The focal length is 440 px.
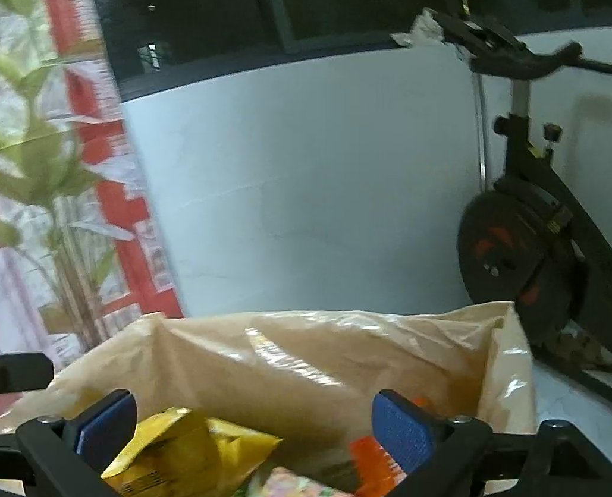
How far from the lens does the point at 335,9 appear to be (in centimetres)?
131.8

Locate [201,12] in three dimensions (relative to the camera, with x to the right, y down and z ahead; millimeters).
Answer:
(-291, -724, 1184)

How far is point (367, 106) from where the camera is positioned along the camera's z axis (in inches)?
49.94

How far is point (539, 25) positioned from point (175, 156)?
4.017 feet

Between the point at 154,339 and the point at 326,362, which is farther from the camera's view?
the point at 154,339

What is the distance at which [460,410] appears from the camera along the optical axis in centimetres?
26.6

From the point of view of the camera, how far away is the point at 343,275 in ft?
4.36

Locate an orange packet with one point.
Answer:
[368, 464]

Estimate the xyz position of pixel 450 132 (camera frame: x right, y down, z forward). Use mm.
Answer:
(487, -388, 1399)

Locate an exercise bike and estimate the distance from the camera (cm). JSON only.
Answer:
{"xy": [582, 226], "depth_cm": 93.7}

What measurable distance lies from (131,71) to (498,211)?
1.09m

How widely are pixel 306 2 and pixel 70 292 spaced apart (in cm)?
114.4

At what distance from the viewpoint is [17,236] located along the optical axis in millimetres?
560

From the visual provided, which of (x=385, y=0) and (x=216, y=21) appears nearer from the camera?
(x=216, y=21)

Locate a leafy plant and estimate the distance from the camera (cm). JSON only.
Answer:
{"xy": [41, 173], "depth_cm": 59.8}

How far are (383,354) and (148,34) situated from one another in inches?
47.03

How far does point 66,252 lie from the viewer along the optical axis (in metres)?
0.64

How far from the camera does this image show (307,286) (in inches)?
50.64

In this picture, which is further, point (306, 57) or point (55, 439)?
point (306, 57)

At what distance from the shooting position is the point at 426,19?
1340 millimetres

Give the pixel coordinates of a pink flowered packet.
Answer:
(303,491)

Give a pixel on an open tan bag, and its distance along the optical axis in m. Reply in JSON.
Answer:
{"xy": [314, 351], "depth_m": 0.304}

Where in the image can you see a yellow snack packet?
(190,458)
